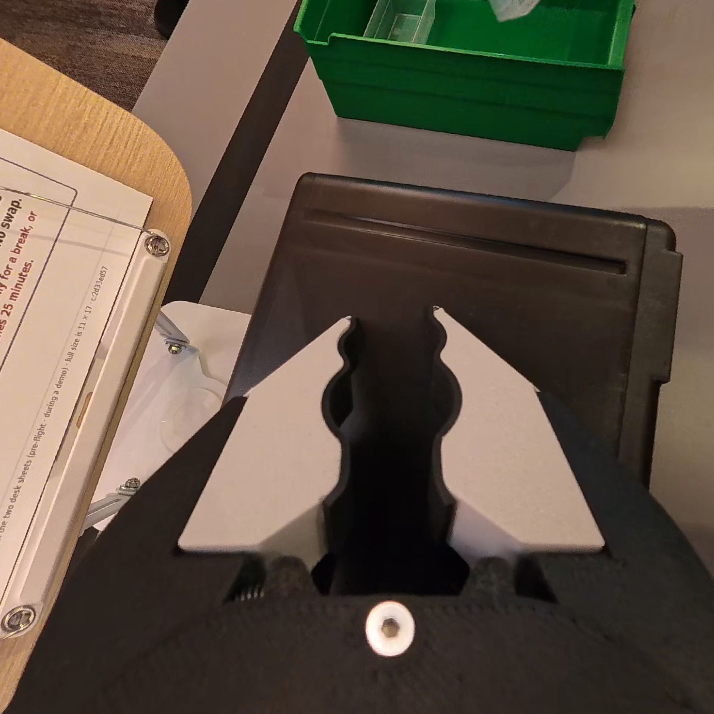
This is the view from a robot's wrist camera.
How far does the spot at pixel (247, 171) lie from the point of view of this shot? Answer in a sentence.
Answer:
The distance between the lens and the spot at pixel (247, 171) is 45.3 centimetres.
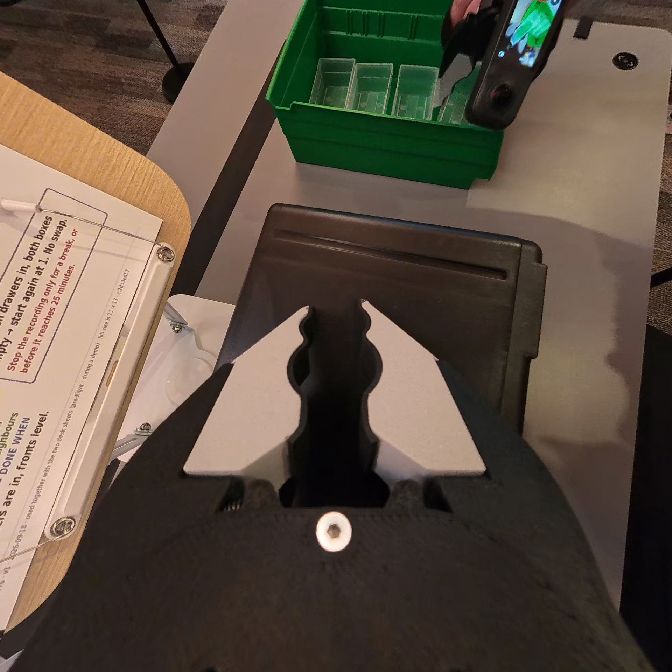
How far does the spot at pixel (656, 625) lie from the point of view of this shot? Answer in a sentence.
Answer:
The distance between the lens and the spot at pixel (656, 625) is 27.7 centimetres.
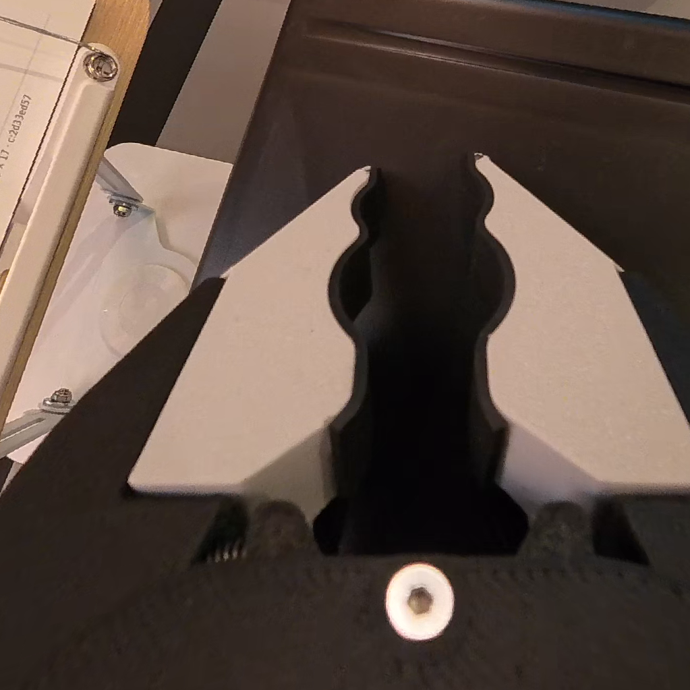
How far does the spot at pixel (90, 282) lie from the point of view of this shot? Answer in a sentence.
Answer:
The distance between the lens and the spot at pixel (90, 282) is 40.5 centimetres.
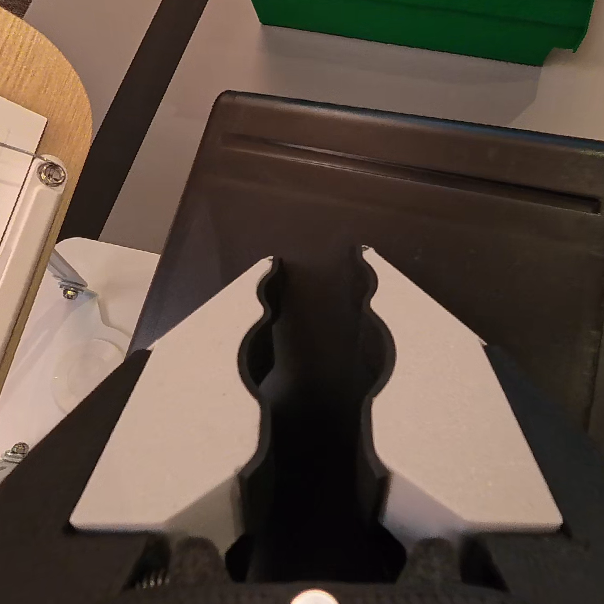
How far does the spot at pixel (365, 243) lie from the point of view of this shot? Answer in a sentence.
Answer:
The distance between the lens and the spot at pixel (365, 243) is 15.3 centimetres.
